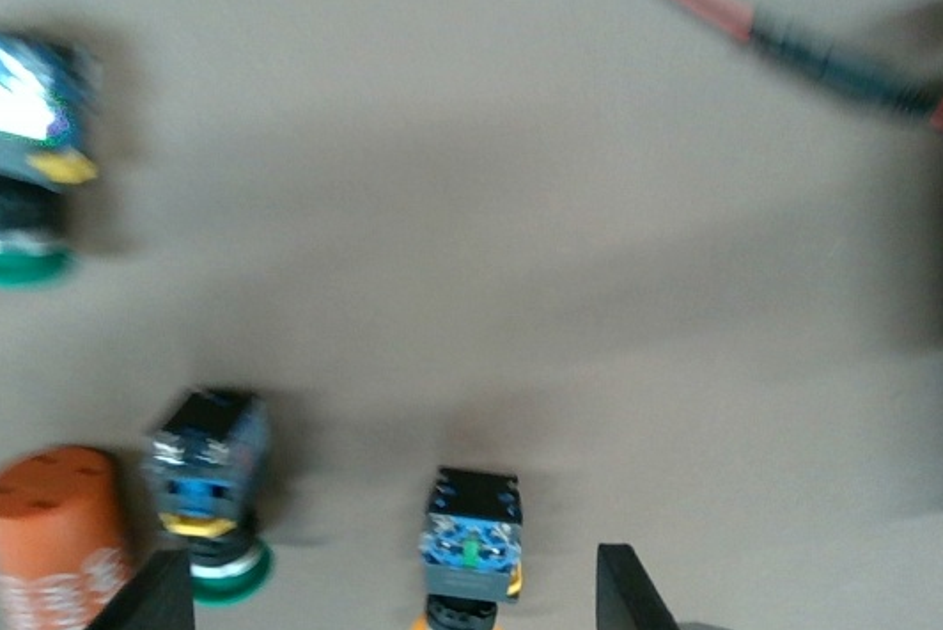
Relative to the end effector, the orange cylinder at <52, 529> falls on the left.
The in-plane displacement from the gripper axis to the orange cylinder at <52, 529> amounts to 0.13m left and 0.03m down.
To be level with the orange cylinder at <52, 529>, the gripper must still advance 0.08m.
